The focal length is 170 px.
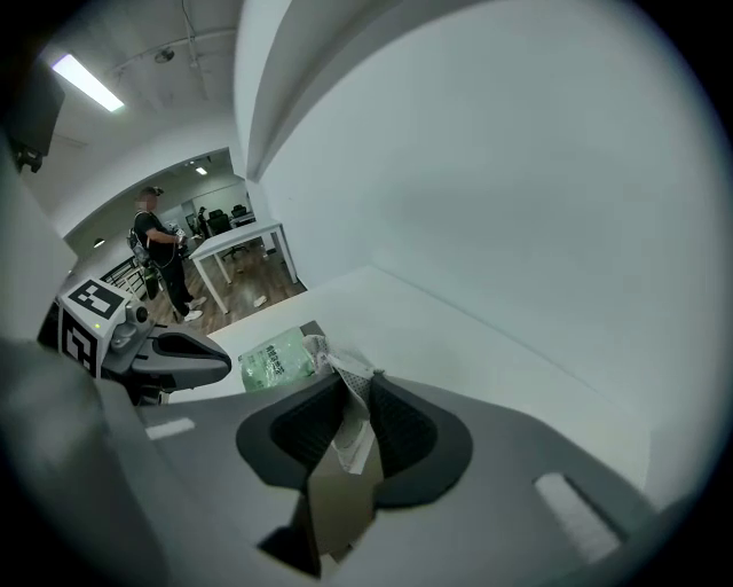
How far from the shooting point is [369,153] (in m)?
0.359

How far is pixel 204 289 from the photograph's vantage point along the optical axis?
96.43 inches

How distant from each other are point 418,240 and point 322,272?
0.796 m

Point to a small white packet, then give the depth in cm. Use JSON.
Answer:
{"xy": [347, 373], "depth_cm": 10.0}

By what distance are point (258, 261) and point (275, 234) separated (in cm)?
159.7

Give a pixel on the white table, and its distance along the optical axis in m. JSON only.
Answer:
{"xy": [481, 344], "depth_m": 0.253}

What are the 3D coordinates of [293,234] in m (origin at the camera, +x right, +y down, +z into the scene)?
(-0.577, -0.470, 1.365)

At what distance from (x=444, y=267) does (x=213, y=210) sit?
5815mm

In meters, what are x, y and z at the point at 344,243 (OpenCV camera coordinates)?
(-0.071, -0.183, 0.663)

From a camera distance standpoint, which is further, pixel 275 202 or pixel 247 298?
pixel 247 298

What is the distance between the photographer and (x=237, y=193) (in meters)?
3.870

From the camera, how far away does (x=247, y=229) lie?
1.709m

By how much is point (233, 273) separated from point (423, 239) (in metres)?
3.496

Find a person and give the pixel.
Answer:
[154, 248]

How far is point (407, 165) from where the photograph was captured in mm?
298

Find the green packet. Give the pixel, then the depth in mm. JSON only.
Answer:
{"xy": [274, 357], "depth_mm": 195}

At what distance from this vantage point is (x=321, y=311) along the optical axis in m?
0.383

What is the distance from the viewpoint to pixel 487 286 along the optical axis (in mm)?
265

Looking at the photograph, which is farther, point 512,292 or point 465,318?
point 465,318

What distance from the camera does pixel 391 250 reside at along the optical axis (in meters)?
0.449

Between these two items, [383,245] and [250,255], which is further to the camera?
[250,255]
